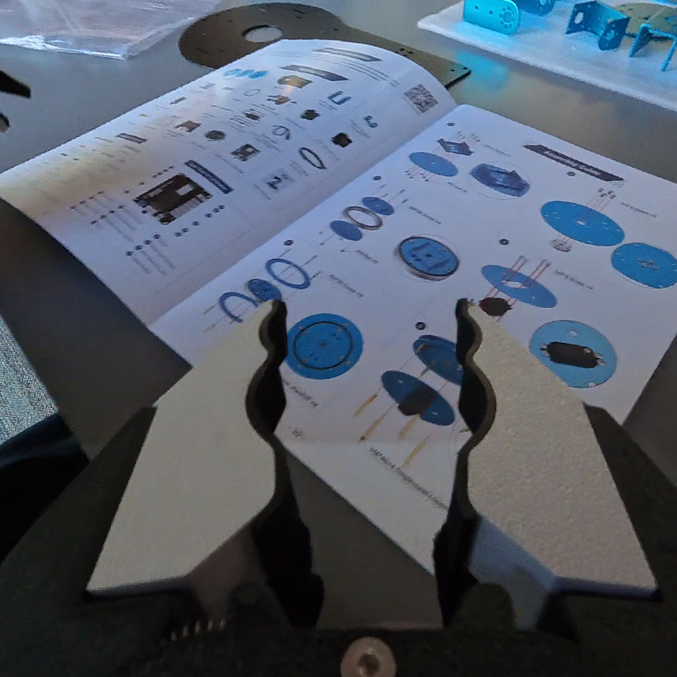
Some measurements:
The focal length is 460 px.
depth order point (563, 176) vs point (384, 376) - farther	point (563, 176)
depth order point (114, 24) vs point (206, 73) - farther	point (114, 24)
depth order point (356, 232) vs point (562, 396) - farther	point (356, 232)
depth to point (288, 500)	3.1 inches
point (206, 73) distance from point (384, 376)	14.0 inches
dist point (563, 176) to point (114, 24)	18.6 inches
